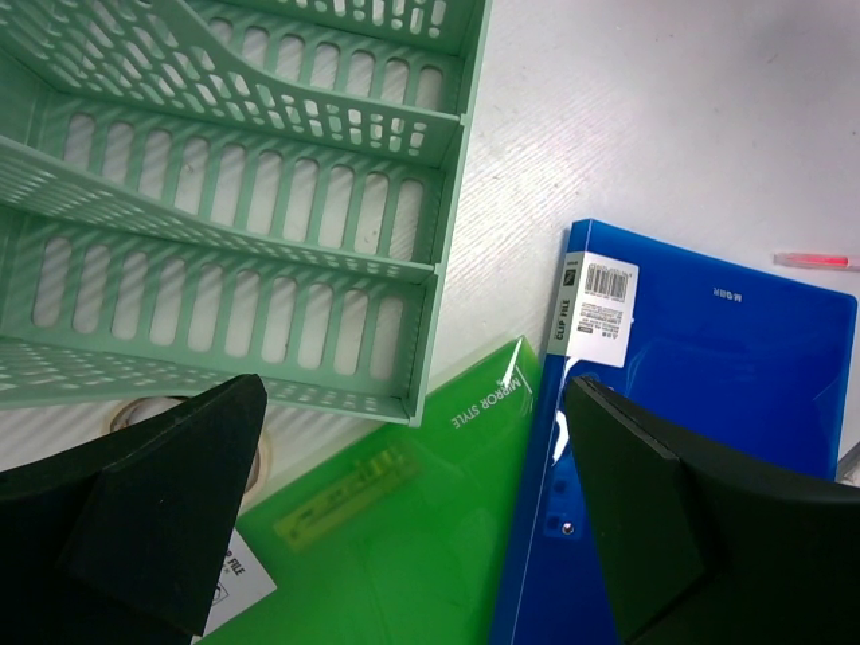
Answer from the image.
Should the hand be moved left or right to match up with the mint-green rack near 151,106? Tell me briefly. Should be left.
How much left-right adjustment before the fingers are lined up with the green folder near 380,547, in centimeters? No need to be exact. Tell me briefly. Approximately 3 cm to the left.
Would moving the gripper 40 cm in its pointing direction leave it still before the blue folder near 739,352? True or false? false
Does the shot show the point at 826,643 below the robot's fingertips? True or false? True.
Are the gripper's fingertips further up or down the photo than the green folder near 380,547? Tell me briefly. The gripper's fingertips are further up in the photo.
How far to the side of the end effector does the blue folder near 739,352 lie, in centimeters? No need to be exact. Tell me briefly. From here, 23 cm to the right.
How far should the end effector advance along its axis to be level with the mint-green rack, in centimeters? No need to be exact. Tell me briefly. 23 cm or so.
